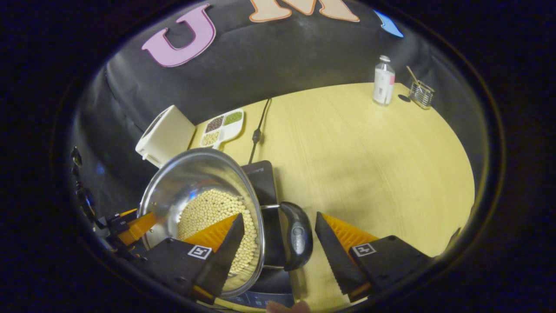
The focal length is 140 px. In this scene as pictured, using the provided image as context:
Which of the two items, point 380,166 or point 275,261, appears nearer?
point 275,261

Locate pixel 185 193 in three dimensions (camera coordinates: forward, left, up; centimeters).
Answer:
(22.9, 18.8, -7.8)

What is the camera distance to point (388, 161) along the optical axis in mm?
228

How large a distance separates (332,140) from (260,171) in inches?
7.09

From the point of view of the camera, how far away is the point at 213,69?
1.063ft

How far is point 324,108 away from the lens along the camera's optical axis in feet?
1.198

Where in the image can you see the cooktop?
(260, 174)

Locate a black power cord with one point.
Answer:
[257,131]

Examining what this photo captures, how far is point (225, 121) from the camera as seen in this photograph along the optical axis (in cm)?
42.1

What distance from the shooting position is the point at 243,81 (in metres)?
0.385

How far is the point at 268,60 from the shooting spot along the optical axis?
325mm

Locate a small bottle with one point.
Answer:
(384, 82)

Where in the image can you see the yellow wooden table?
(369, 152)

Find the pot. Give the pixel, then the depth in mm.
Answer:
[191, 178], 224 mm

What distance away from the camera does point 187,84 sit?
329mm

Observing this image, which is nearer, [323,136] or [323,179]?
[323,179]

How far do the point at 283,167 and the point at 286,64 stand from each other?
0.364 meters

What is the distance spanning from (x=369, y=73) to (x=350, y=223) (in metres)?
0.584

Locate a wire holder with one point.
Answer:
(421, 93)

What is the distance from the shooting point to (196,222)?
19.8 cm

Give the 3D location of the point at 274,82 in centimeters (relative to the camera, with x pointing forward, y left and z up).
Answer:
(40.8, 1.3, 29.9)

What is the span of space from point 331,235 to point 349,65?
55.6cm

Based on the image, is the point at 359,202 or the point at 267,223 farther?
the point at 359,202
